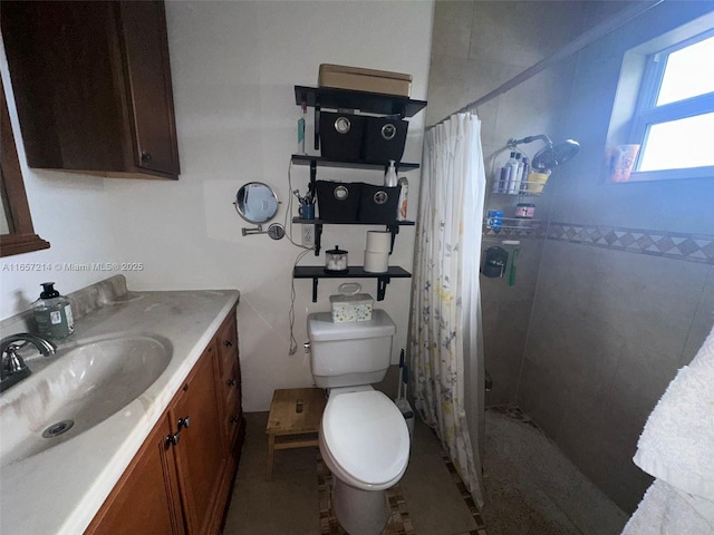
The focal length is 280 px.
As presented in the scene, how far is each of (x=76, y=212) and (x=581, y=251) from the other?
8.06 feet

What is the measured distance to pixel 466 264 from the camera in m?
1.25

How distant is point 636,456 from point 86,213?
76.9 inches

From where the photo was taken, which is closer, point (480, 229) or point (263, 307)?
point (480, 229)

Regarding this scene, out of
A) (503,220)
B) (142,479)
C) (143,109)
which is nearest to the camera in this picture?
(142,479)

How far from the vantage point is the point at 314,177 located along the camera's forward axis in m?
1.43

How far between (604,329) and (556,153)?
3.13 ft

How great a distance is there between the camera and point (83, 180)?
1190mm

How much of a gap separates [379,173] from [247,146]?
0.70 m

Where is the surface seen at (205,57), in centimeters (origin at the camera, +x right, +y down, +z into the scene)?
(-71, -98, 129)

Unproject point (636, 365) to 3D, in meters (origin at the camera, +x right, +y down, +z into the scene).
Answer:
(1.28, 0.45, 1.26)

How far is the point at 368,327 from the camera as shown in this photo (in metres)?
1.44

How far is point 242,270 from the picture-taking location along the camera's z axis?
4.99 ft

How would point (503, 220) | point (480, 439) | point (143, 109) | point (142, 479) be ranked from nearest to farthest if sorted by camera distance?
point (142, 479)
point (143, 109)
point (480, 439)
point (503, 220)

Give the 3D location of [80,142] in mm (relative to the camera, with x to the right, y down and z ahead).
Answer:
(-933, -424, 929)

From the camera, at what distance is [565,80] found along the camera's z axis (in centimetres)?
159

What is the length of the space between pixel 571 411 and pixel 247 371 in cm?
191

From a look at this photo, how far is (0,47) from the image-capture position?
86cm

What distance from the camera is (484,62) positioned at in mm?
1506

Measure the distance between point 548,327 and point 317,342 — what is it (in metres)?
1.44

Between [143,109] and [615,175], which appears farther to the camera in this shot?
[615,175]

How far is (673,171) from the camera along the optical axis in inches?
46.5
